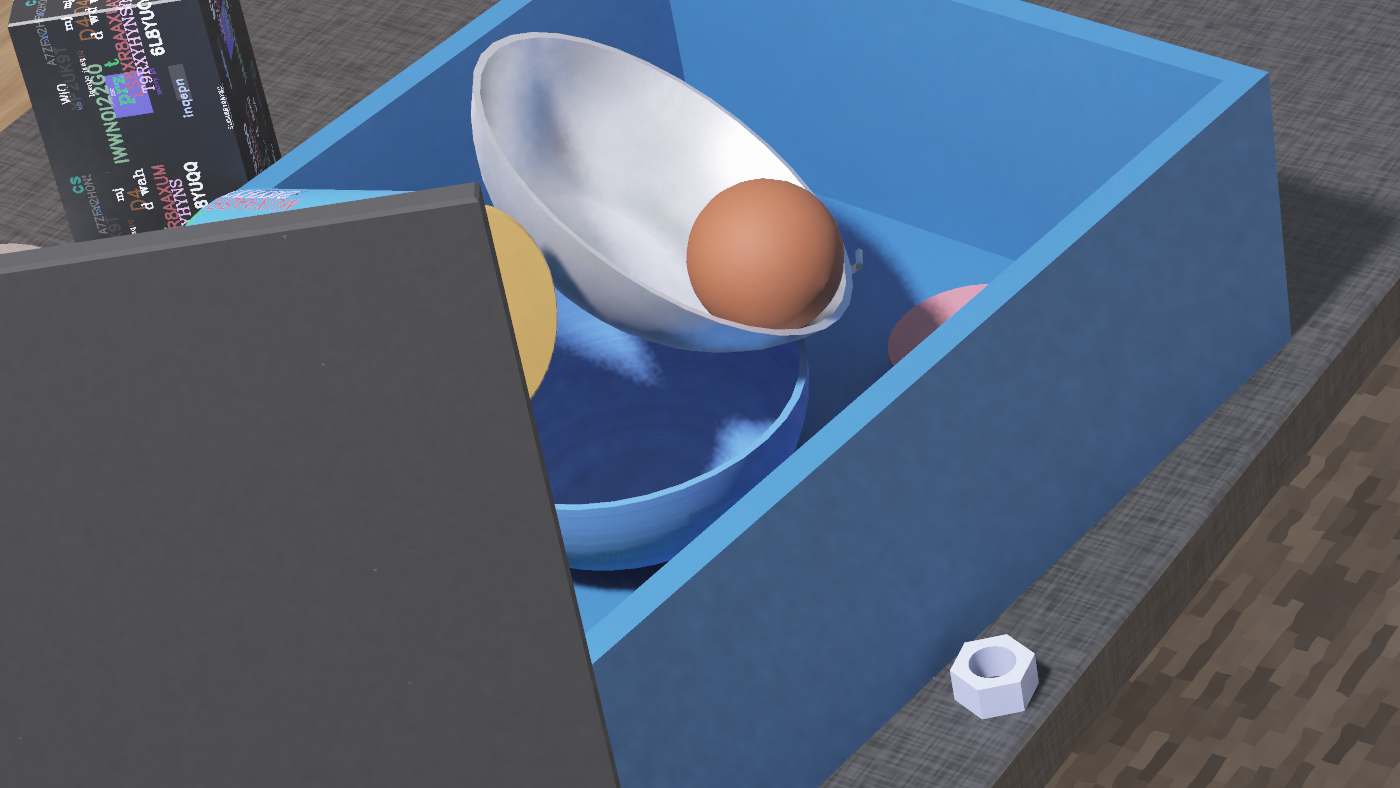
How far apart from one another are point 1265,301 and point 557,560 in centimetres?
55.2

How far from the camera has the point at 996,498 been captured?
1.346 meters

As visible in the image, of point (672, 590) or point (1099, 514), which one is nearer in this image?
point (672, 590)

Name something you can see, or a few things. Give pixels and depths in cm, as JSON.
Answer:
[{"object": "bowl", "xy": [619, 182], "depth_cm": 146.1}]

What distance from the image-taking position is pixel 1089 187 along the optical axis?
4.861 feet

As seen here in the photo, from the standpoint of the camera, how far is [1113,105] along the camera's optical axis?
1447 millimetres

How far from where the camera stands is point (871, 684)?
1320 millimetres

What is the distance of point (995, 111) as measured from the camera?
4.899 ft

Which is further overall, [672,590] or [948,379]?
[948,379]

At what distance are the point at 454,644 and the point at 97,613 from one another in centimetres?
8.9

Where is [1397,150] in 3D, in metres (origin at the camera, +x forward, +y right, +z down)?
(1.559, 0.280, -0.098)

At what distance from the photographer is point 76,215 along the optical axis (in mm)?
1458

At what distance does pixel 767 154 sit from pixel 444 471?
21.47 inches

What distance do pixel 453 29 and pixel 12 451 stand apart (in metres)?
0.840

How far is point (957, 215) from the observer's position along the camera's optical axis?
5.063ft

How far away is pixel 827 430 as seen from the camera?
1.272 metres

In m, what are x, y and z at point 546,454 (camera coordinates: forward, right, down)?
(1.467, -0.058, 0.023)
